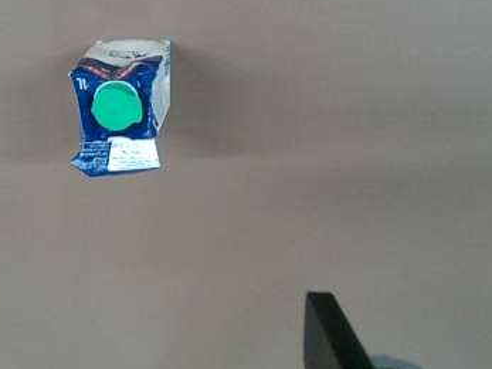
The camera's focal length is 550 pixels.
Give the two-axis move, ignoring depth, that centers the gripper on the round green cap @ <116, 102>. Answer in centimeters.
left: 3.3, up: 3.7
Along the approach direction, how far is the round green cap @ <116, 102> past the fingertips? Answer in centimeters. Digits only.
21.3
